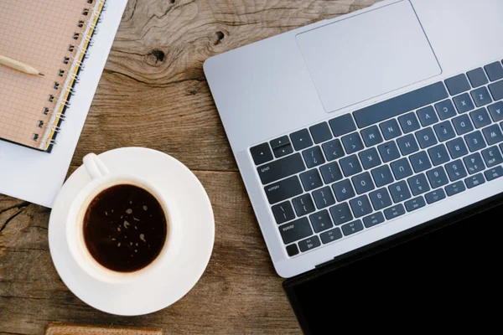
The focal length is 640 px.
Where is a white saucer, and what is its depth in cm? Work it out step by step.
Location: (174, 270)
Endpoints: (92, 305), (186, 167)
Size in pixels = sqrt((186 - 92)^2 + (305 - 167)^2) = 167 px
Physical size: about 15.2 cm
Distance from the camera = focal length * physical size / size in pixels = 640 * 15.2 / 167 = 58.3 cm
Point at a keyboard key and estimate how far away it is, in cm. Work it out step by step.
Location: (400, 105)
Endpoints: (355, 120), (445, 89)
Size in pixels = sqrt((445 - 355)^2 + (120 - 89)^2) = 95 px
Physical size: about 9.3 cm
Distance from the camera = focal length * physical size / size in pixels = 640 * 9.3 / 95 = 62.7 cm
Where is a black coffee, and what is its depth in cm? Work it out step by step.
Location: (125, 228)
Endpoints: (123, 271), (126, 184)
Size in pixels = sqrt((126 - 123)^2 + (271 - 184)^2) = 87 px
Physical size: about 7.9 cm
Distance from the camera = focal length * physical size / size in pixels = 640 * 7.9 / 87 = 58.1 cm
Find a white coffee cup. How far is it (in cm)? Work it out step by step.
Location: (81, 208)
Endpoints: (85, 157), (153, 270)
Size in pixels = sqrt((153 - 85)^2 + (270 - 157)^2) = 132 px
Physical size: about 11.6 cm
Distance from the camera = focal length * physical size / size in pixels = 640 * 11.6 / 132 = 56.2 cm
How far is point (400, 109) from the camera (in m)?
0.62
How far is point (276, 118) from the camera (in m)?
0.61
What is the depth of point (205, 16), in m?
0.64
